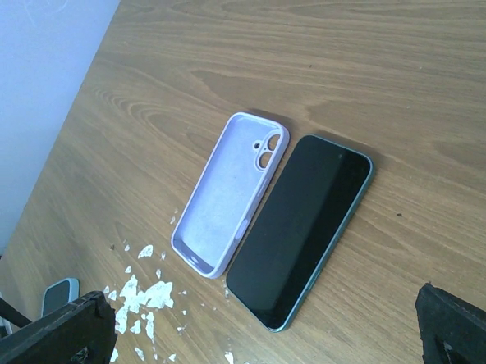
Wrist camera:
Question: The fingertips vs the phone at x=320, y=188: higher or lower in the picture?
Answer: lower

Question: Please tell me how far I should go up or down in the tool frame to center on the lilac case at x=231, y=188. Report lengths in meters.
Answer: 0.054 down

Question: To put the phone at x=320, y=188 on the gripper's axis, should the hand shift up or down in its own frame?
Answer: down

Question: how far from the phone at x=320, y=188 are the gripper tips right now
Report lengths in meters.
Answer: 0.157

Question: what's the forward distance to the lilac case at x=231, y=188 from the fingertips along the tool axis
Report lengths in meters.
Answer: 0.204

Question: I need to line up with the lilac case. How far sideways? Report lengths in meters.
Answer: 0.031 to the left

